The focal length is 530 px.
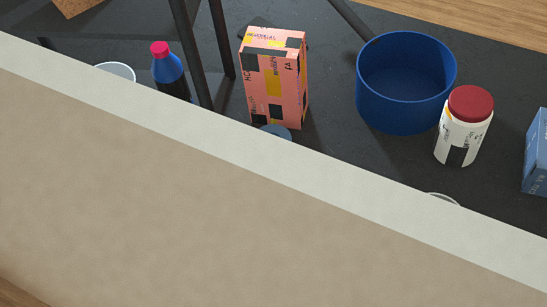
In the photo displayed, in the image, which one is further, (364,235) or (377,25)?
(377,25)

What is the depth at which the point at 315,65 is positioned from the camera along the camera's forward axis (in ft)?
3.452

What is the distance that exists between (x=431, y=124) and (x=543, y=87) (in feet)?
0.770

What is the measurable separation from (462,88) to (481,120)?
6.0cm

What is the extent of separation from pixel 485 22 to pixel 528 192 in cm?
158.6

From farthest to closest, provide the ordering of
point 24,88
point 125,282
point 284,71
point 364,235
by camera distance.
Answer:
point 284,71
point 125,282
point 24,88
point 364,235

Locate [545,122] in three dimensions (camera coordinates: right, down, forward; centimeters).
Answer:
(43.4, -5.0, 84.1)

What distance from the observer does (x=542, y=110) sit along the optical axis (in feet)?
2.801

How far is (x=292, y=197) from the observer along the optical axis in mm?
214

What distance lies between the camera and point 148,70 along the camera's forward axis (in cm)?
106.6

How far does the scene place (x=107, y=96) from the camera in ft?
0.799

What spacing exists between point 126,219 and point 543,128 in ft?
2.328

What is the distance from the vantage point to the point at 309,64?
105.5cm

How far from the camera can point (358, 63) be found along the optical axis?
3.070 feet

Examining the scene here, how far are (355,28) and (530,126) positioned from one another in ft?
1.145

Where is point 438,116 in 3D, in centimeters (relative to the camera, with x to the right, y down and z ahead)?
(28.8, -6.6, 92.3)

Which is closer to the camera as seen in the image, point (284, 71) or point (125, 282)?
point (125, 282)

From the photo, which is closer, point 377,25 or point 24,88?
point 24,88

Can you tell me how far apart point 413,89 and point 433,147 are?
14.3 centimetres

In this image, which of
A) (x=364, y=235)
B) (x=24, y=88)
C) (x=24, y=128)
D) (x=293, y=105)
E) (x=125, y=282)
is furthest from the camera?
(x=293, y=105)

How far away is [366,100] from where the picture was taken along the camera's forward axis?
2.996 feet

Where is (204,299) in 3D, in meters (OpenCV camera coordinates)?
(-0.060, 0.126, 0.454)

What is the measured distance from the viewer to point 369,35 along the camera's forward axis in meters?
0.953
